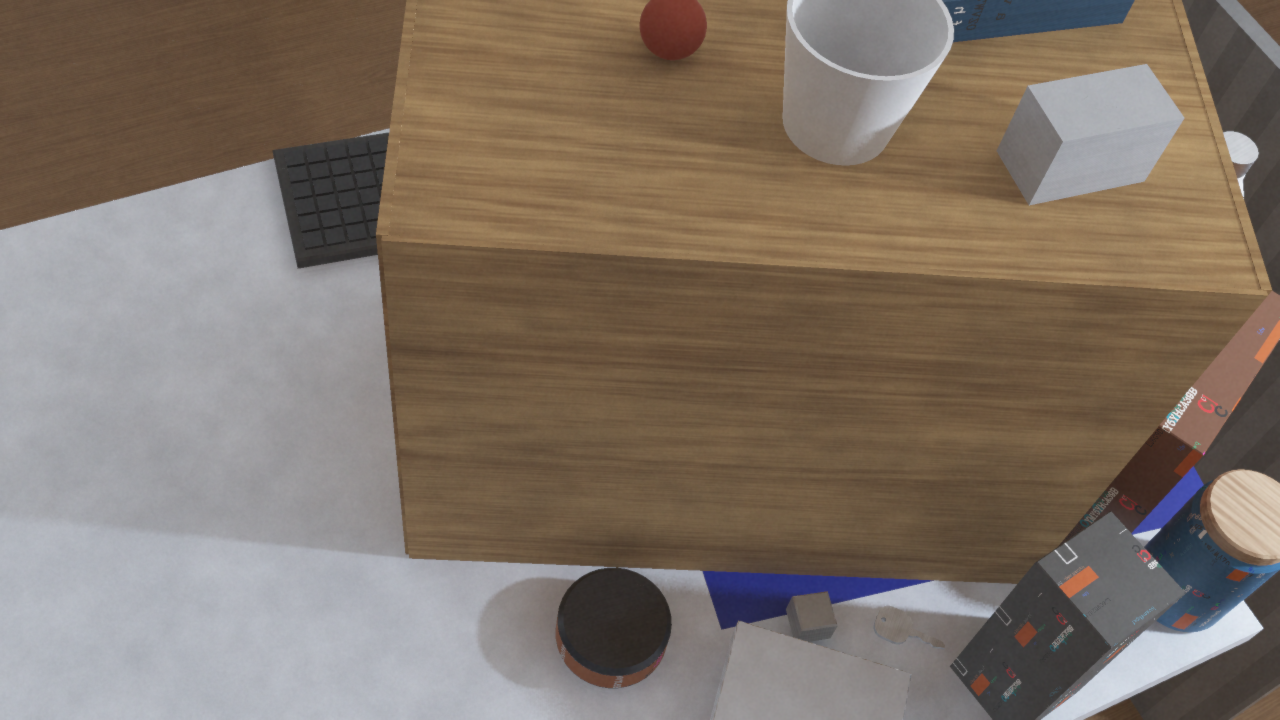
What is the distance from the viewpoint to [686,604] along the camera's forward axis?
1060 mm

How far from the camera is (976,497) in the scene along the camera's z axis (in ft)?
3.191

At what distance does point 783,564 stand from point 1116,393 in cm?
31.4

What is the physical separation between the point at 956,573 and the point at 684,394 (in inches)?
13.80

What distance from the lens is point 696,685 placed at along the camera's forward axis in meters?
1.025

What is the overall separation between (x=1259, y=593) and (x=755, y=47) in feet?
3.282

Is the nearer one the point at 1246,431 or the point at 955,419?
the point at 955,419

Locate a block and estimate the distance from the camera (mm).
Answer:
(1088,133), 745 mm

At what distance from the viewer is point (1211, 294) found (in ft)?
2.513

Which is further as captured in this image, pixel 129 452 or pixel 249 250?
pixel 249 250

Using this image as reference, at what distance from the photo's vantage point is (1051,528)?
1.015 meters

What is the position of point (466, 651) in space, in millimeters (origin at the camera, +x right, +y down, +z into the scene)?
(-129, 217, 1021)

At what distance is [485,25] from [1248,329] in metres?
0.590

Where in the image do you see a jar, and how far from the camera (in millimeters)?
(1220, 547), 991 millimeters

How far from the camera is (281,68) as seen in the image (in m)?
2.227

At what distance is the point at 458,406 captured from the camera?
2.842 feet

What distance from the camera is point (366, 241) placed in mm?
1199

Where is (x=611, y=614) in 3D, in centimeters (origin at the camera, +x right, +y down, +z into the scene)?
(-2.1, 18.8, 101.2)
